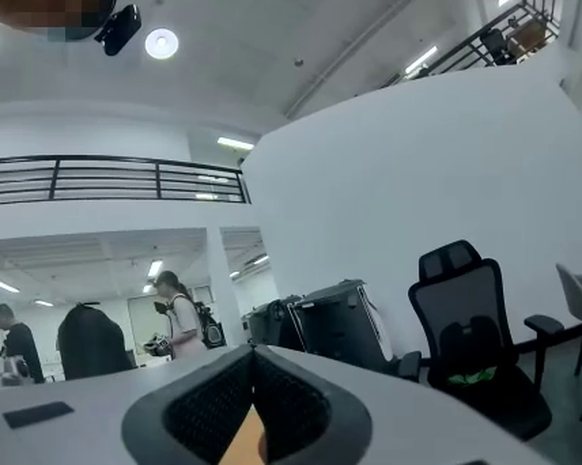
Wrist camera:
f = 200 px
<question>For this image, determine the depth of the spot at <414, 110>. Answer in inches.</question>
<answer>Roughly 66.6 inches</answer>
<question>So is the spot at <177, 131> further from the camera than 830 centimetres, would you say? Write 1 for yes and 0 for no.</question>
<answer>0</answer>
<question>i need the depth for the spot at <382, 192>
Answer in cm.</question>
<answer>Roughly 195.1 centimetres</answer>
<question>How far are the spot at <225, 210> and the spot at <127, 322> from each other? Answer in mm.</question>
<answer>Roughly 5465 millimetres</answer>
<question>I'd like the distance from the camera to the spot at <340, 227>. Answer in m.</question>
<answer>Roughly 2.274 metres</answer>
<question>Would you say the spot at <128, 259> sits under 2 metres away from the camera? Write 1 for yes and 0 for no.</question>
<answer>0</answer>
